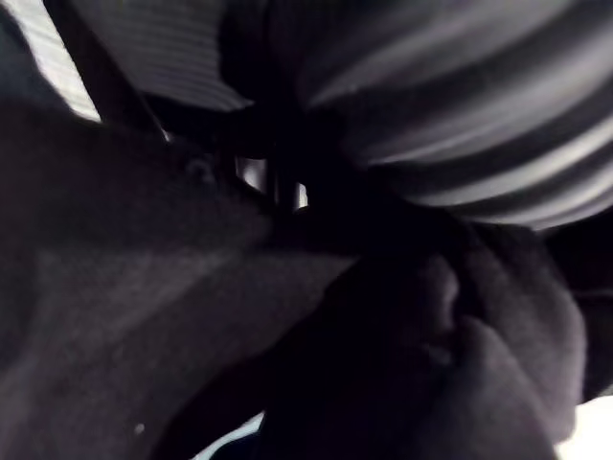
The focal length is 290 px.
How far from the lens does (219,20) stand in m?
0.071

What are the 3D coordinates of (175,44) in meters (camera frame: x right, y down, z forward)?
(-0.037, -0.052, 0.078)

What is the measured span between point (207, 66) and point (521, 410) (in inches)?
4.23

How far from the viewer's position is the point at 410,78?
0.069m

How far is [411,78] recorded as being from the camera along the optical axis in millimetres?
69

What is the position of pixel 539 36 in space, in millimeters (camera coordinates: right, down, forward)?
(47, -42, 60)

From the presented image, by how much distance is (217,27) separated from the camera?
0.233ft

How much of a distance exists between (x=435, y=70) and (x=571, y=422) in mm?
103

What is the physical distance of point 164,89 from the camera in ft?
0.322

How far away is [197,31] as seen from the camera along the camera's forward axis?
74mm

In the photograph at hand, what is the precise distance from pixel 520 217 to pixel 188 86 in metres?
0.101

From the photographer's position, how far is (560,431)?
61mm

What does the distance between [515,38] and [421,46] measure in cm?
2.1

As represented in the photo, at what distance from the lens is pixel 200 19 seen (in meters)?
0.072

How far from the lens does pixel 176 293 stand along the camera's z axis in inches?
2.72

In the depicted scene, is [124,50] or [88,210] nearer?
[88,210]

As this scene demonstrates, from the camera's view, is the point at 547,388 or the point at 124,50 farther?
the point at 124,50

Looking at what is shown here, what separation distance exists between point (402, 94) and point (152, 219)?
7.3cm

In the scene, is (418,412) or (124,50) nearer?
(418,412)

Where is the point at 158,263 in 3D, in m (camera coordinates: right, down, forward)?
(-0.039, 0.006, 0.073)

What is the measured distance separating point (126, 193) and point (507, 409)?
0.296ft
